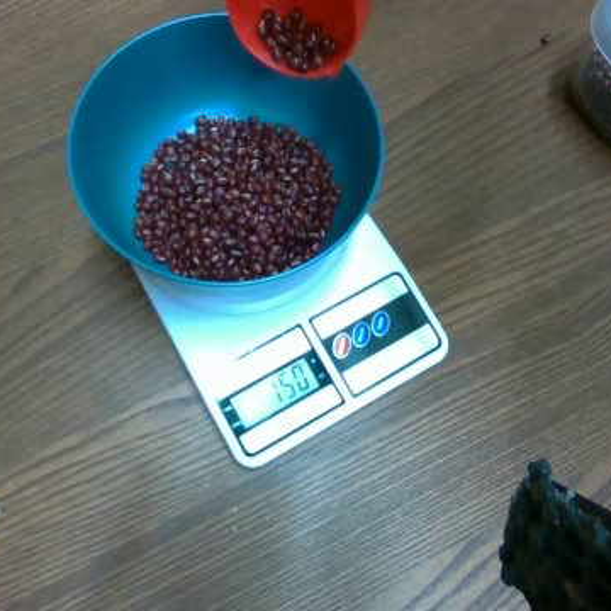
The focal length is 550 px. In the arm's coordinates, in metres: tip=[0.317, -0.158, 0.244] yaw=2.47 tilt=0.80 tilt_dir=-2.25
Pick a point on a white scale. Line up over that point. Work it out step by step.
White scale: pixel (296, 353)
Spot straight below the gripper: (249, 504)
Offset right in the picture ~ 0.027 m
Offset up in the picture ~ 0.088 m
Picture right, in the arm's axes = (cos(yaw), sin(yaw)) = (cos(2.47), sin(2.47)) = (-0.783, 0.622)
Picture up, in the arm's axes = (-sin(yaw), cos(yaw)) = (-0.622, -0.783)
Move = offset right * picture right + offset up * picture up = 0.027 * (-0.783, 0.622) + 0.088 * (-0.622, -0.783) = (-0.076, -0.052) m
Goal = tip + move = (0.317, -0.158) + (-0.076, -0.052) = (0.241, -0.210) m
Length of the move = sqrt((-0.076)**2 + (-0.052)**2) = 0.092 m
Lined up already (within 0.02 m)? 0.092 >= 0.02, so no
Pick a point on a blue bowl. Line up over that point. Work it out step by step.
Blue bowl: pixel (182, 73)
Spot straight below the gripper: (249, 504)
Offset right in the picture ~ -0.045 m
Offset up in the picture ~ 0.250 m
Picture right, in the arm's axes = (cos(yaw), sin(yaw)) = (cos(2.47), sin(2.47)) = (-0.783, 0.622)
Picture up, in the arm's axes = (-sin(yaw), cos(yaw)) = (-0.622, -0.783)
Move = offset right * picture right + offset up * picture up = -0.045 * (-0.783, 0.622) + 0.250 * (-0.622, -0.783) = (-0.120, -0.224) m
Goal = tip + move = (0.317, -0.158) + (-0.120, -0.224) = (0.197, -0.382) m
Length of the move = sqrt((-0.120)**2 + (-0.224)**2) = 0.254 m
Lined up already (within 0.02 m)? 0.254 >= 0.02, so no
